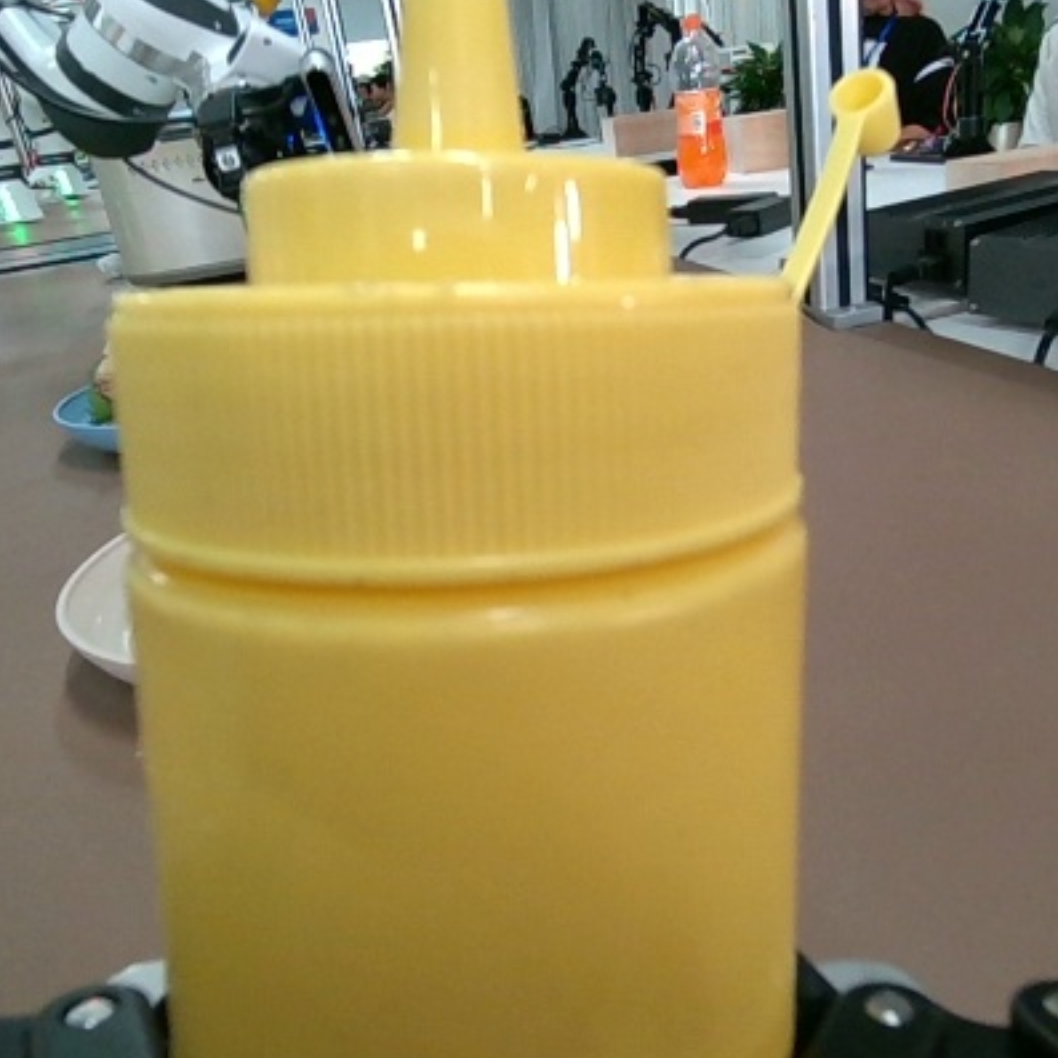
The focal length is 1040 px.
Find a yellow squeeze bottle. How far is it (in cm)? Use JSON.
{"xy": [462, 467], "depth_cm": 7.0}
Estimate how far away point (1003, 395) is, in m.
0.559
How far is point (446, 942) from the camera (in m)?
0.078
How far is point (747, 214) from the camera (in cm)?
116.1
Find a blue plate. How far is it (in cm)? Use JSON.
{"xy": [70, 414], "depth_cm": 67.1}
